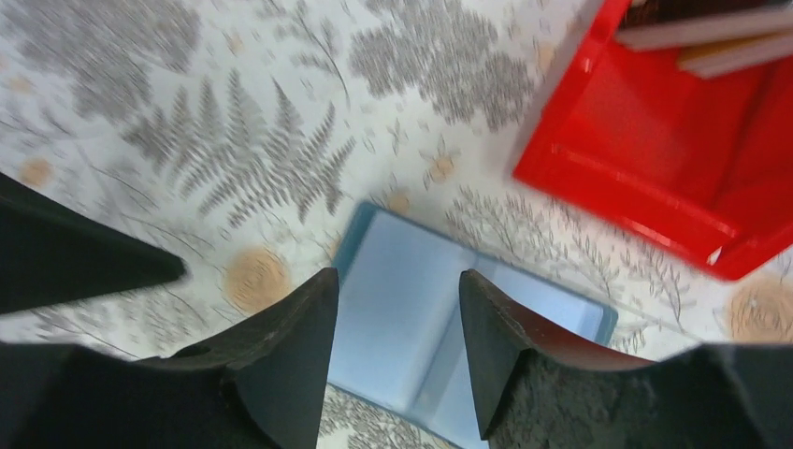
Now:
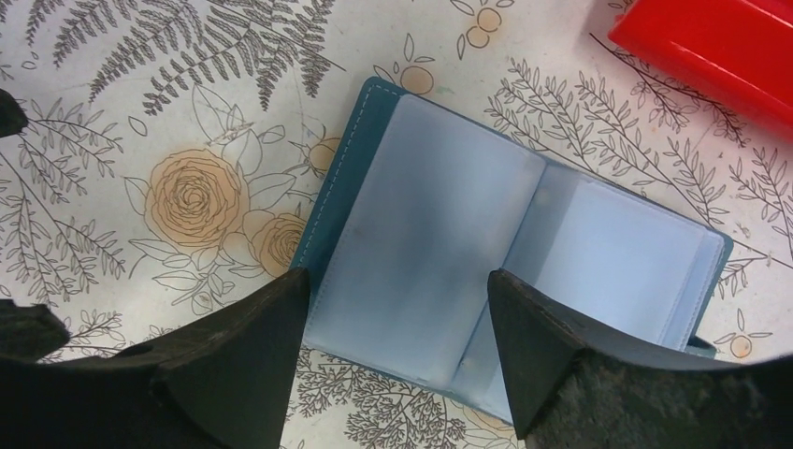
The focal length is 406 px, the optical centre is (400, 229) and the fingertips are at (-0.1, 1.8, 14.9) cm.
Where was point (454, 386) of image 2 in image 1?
[414, 413]
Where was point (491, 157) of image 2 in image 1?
[437, 252]
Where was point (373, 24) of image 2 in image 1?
[370, 170]
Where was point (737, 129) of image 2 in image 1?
[622, 230]
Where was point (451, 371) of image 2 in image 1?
[412, 400]
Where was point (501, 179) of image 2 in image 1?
[444, 266]
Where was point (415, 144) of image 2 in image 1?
[388, 243]
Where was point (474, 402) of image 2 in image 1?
[428, 426]
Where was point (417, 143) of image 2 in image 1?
[390, 242]
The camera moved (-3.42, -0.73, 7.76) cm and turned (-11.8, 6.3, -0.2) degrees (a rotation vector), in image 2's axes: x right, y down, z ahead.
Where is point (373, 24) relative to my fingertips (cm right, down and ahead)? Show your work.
Same point in image 1: (370, 170)
Lens distortion: small
With the camera's turn undone = (370, 170) rotated by (11.8, -6.3, 0.2) degrees = (322, 79)
Shift in y = 79 - 24 = 55 px
Pixels from centre = 79 - 229 = -150 px
Depth = (focal length × move down - pixels from centre × move ahead) / shift = (406 × (-0.73) - (-150) × 7.76) / 55 = (-296.38 - (-1164)) / 55 = 867.62 / 55 = 15.8 cm
Right of the camera = (x - centre x) × depth / focal length = (373 - 400) × 15.8 / 406 = -1.1 cm
Down from the camera = (y - centre y) × depth / focal length = (24 - 229) × 15.8 / 406 = -8.0 cm
From the fingertips = (right, down, depth) - fingertips = (-1.1, -8.0, 15.8) - (-0.1, 1.8, 14.9) = (-1.0, -9.8, 0.9) cm
Is that point where the fingertips would close? no
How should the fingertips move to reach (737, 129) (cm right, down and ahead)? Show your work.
Same point in image 1: (622, 230)
Lens distortion: small
With the camera's turn undone = (622, 230) rotated by (11.8, -6.3, 0.2) degrees = (571, 148)
Shift in x = 571 - 737 = -166 px
Pixels from centre = 571 - 400 = 171 px
Depth = (focal length × move right - pixels from centre × move ahead) / shift = (406 × (-3.42) - 171 × 7.76) / (-166) = (-1388.52 - 1326.96) / (-166) = -2715.48 / (-166) = 16.4 cm
Right of the camera ≈ 13.8 cm
Down from the camera ≈ -4.1 cm
From the fingertips = (right, down, depth) - fingertips = (13.8, -4.1, 16.4) - (-0.1, 1.8, 14.9) = (13.9, -5.9, 1.5) cm
Is that point where the fingertips would close? no
